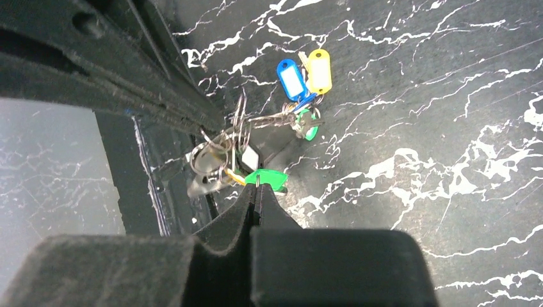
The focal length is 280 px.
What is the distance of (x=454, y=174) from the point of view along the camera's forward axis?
254 millimetres

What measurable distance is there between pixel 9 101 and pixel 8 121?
3.0 centimetres

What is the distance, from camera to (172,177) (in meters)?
0.33

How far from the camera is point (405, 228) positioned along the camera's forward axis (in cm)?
26.2

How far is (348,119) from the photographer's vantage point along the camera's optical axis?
281 mm

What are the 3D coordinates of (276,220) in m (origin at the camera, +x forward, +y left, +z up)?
(0.091, -0.002, -0.021)

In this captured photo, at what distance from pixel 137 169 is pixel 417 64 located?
333 mm

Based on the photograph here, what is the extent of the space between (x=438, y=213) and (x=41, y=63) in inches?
11.67

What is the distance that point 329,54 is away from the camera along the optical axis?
0.950 feet

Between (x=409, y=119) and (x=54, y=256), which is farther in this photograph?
(x=409, y=119)

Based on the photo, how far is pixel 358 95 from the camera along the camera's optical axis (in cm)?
28.0

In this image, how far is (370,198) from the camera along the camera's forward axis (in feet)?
0.89

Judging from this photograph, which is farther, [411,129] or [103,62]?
[411,129]

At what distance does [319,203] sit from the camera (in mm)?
284

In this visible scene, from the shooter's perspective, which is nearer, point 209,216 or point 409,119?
point 409,119

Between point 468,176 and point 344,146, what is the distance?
11.3 centimetres

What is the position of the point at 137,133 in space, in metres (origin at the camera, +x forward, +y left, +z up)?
(0.346, 0.168, 0.029)

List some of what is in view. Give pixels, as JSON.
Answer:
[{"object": "green key", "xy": [268, 178]}]
